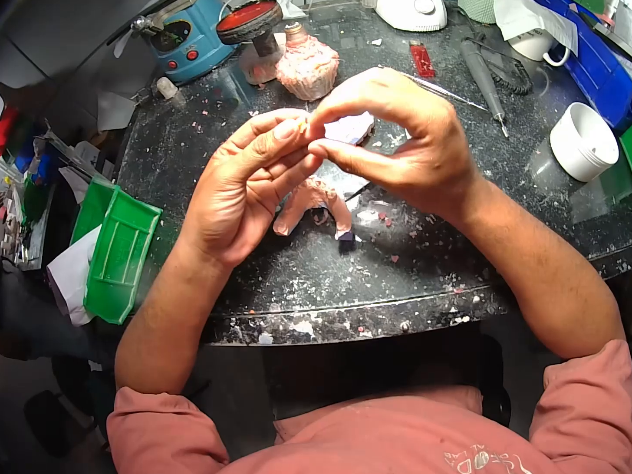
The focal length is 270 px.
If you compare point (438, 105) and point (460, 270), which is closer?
point (438, 105)

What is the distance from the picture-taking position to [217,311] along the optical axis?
27.8cm

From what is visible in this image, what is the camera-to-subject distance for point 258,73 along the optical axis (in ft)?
1.088

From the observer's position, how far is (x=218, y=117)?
0.352 m

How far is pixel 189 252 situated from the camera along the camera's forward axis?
7.73 inches

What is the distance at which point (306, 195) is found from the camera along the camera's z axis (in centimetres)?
26.4

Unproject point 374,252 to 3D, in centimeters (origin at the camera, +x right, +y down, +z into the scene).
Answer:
(5.7, 1.5, 25.5)

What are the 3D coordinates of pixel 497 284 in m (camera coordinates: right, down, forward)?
(0.180, 0.048, 0.219)

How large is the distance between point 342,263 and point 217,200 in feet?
0.436

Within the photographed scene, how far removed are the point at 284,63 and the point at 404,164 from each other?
21.7cm

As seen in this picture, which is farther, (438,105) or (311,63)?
(311,63)

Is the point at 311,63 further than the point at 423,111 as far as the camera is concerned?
Yes

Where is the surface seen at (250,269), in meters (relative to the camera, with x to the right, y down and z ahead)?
(-0.070, 0.035, 0.278)

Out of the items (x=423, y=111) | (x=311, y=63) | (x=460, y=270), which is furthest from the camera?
(x=311, y=63)

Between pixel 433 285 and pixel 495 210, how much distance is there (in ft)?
0.322

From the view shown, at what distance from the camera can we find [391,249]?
251 mm

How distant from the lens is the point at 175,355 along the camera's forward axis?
223 mm

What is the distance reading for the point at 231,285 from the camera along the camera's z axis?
0.918 feet

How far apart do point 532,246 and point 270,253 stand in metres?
0.248

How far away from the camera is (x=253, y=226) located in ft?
0.736

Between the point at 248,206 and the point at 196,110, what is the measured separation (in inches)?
10.61

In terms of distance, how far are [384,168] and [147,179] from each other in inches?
14.59

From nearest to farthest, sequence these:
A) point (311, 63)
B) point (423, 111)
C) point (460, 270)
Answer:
point (423, 111), point (460, 270), point (311, 63)
